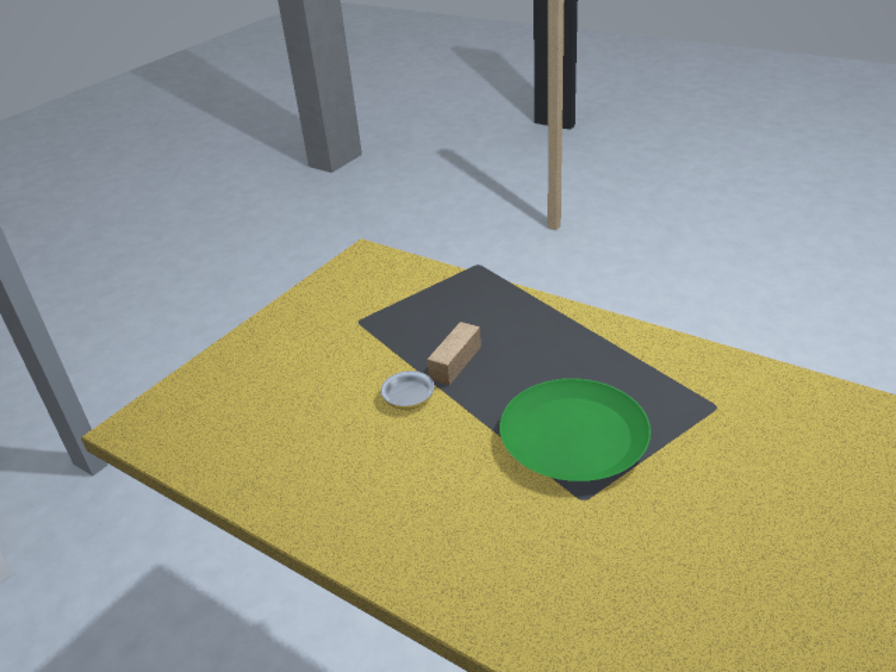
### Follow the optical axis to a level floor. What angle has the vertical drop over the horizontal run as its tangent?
Approximately 36°

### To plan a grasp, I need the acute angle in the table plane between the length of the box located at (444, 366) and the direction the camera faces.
Approximately 32°

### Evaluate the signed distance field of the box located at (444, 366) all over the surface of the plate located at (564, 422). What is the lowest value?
Approximately 10.6 cm

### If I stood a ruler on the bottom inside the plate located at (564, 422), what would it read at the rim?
Approximately 1.5 cm

